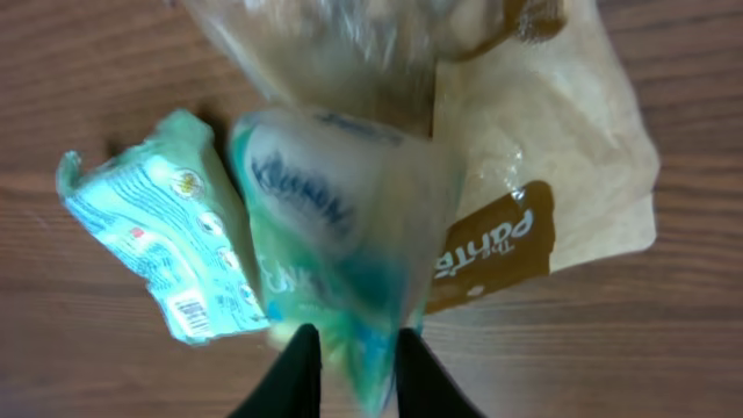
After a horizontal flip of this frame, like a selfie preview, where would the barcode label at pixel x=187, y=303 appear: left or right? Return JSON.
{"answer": "right"}
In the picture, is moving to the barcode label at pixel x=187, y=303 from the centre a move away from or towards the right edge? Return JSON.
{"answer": "away from"}
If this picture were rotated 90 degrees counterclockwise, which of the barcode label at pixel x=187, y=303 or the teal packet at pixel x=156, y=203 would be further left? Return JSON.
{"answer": "the teal packet"}
